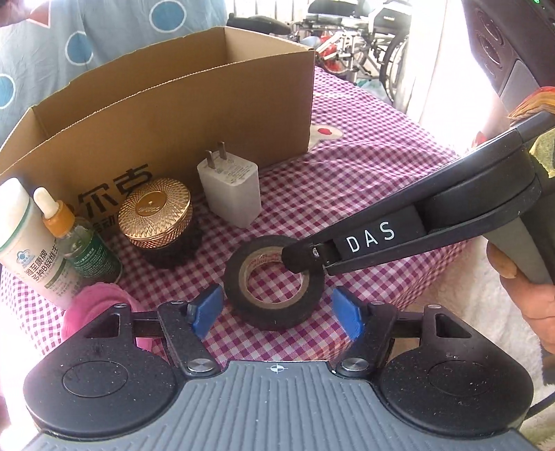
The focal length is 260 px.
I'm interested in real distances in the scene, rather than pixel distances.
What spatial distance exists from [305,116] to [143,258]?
0.18 meters

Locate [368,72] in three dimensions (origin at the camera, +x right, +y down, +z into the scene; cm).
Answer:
(43.0, -75.2, 103.3)

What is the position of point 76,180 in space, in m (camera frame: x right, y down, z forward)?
(-0.142, -0.034, 0.140)

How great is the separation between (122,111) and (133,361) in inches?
5.63

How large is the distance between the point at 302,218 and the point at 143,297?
132mm

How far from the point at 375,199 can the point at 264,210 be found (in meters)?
0.10

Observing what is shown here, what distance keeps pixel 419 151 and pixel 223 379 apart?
286mm

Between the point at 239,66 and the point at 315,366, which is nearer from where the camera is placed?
the point at 315,366

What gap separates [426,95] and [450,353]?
1.18m

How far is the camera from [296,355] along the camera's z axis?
0.456 feet

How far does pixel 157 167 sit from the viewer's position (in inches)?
6.89

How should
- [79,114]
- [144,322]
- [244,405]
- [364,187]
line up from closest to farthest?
1. [244,405]
2. [144,322]
3. [364,187]
4. [79,114]

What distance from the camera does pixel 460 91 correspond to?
746mm

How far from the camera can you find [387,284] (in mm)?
165

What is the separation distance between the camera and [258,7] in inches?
46.26

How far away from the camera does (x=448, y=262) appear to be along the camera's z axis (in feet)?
0.65

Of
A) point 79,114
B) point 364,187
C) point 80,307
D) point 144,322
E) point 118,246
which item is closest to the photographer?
point 144,322

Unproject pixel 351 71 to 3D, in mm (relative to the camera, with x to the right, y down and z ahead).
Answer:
(327, -708, 985)

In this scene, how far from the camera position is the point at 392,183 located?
219 millimetres

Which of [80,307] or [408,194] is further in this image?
[80,307]

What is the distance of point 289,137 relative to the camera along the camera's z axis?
224mm

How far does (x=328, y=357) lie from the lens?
148mm
